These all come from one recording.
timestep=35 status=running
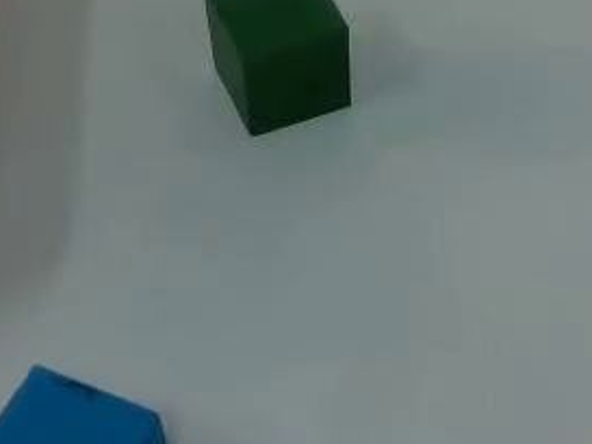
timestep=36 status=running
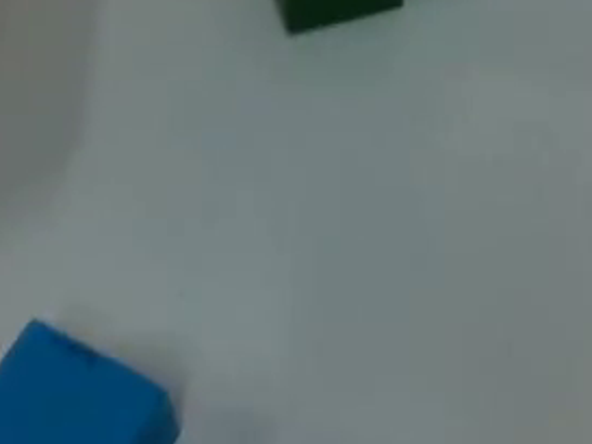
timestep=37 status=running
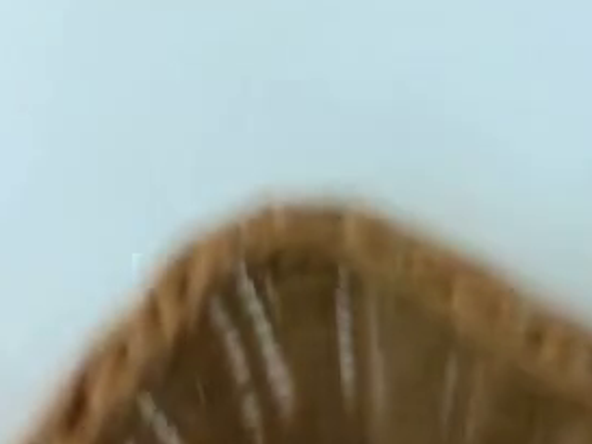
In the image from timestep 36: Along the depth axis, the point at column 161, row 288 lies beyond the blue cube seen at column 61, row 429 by 7.2 centimetres.
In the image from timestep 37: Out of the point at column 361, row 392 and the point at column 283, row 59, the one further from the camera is the point at column 283, row 59.
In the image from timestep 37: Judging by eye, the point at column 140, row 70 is 38.1 centimetres from the camera.
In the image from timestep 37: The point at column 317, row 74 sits 37.5 centimetres from the camera.
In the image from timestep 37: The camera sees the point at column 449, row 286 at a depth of 26.8 centimetres.
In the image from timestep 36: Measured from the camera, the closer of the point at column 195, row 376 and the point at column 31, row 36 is the point at column 195, row 376.
